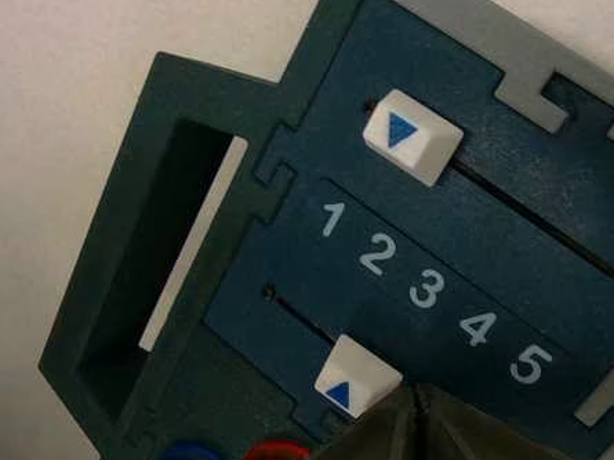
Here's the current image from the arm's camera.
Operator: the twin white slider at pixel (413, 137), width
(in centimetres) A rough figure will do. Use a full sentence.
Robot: The true width of the twin white slider at pixel (413, 137) is 2 cm.
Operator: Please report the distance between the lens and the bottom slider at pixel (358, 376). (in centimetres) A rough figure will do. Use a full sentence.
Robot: The bottom slider at pixel (358, 376) has a depth from the camera of 15 cm.
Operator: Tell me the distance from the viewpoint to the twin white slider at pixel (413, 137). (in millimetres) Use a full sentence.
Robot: The twin white slider at pixel (413, 137) sits 122 mm from the camera.
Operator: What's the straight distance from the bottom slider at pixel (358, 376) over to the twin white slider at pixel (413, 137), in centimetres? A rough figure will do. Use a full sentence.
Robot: The vector from the bottom slider at pixel (358, 376) to the twin white slider at pixel (413, 137) has a length of 6 cm.
